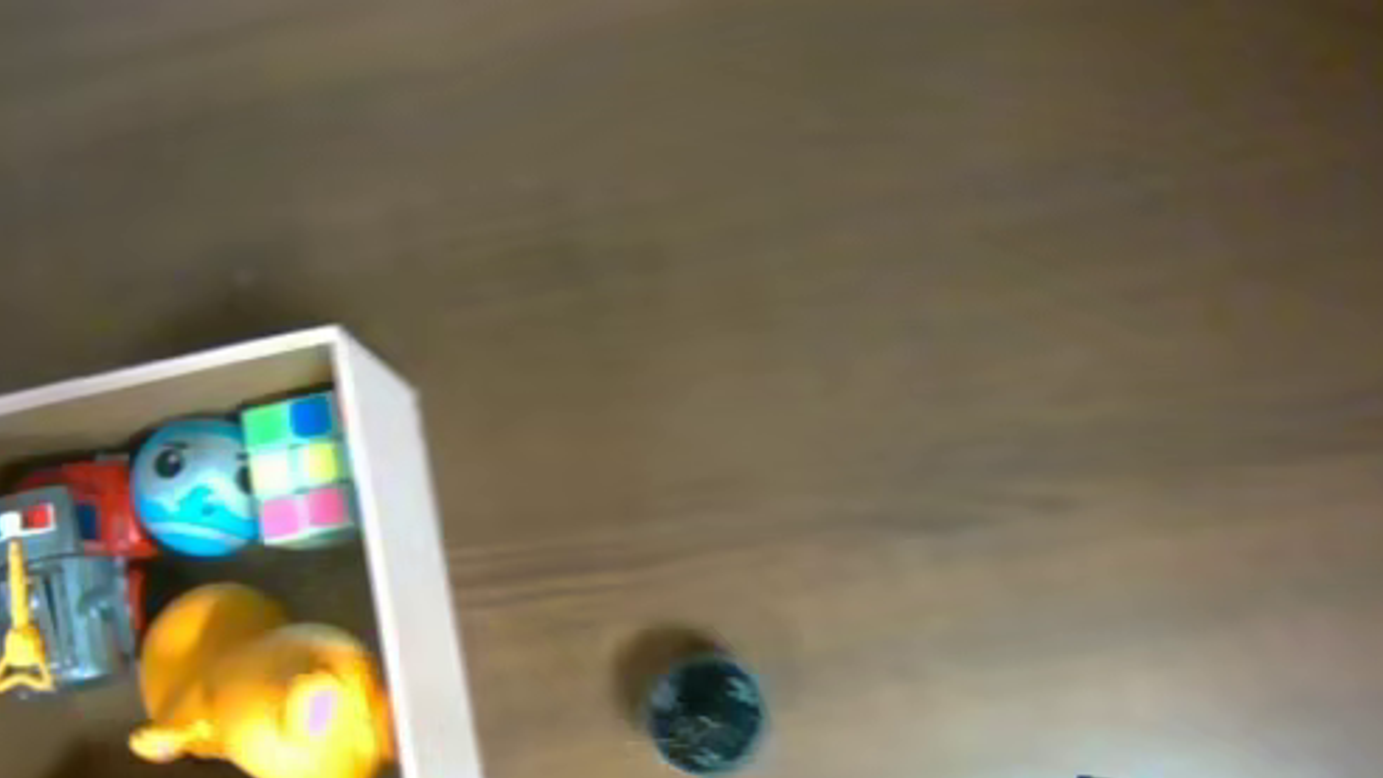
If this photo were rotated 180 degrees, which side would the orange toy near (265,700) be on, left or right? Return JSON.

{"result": "right"}

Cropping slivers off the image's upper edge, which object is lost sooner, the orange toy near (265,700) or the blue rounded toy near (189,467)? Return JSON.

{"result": "the blue rounded toy"}

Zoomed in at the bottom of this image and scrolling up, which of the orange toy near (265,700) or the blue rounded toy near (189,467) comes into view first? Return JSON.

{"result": "the orange toy"}

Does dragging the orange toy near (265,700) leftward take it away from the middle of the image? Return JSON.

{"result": "yes"}

